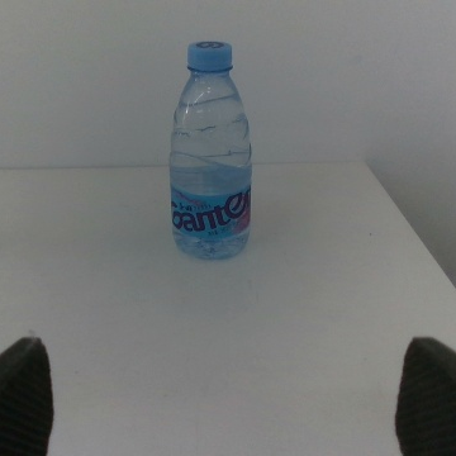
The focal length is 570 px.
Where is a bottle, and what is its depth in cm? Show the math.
Location: (210, 151)
Opposite edges: (210, 42), (210, 259)
Span in pixels = 259 - 42 = 217 px
Physical span ~ 16.4 cm
Depth = focal length * physical span / span in pixels = 570 * 16.4 / 217 = 43.1 cm
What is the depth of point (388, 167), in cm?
64.1
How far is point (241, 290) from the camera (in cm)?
42.8
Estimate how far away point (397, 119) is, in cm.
61.2
